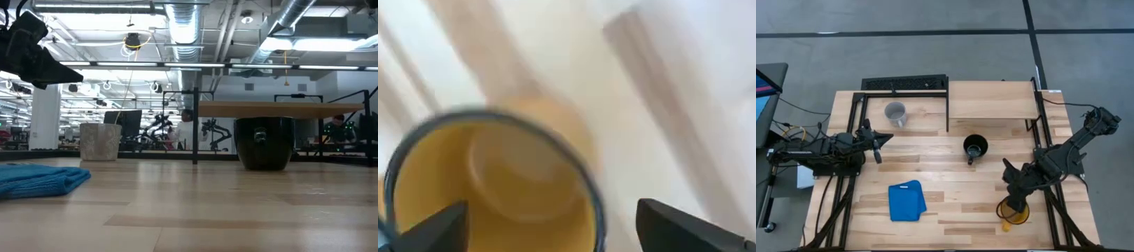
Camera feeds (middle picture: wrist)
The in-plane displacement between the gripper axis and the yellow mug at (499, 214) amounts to 2.6 centimetres to the left and 7.7 centimetres down.
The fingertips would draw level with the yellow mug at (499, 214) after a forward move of 12.8 centimetres.
